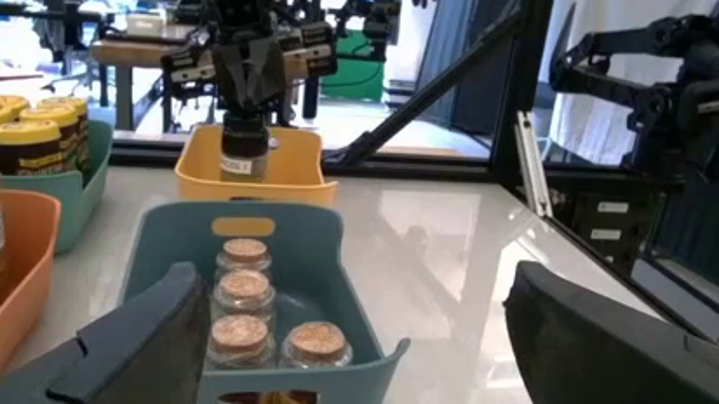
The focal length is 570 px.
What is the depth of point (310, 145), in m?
0.595
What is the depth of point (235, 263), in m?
0.391
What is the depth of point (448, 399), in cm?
37.1
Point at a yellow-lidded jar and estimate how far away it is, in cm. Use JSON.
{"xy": [26, 140], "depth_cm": 45.5}
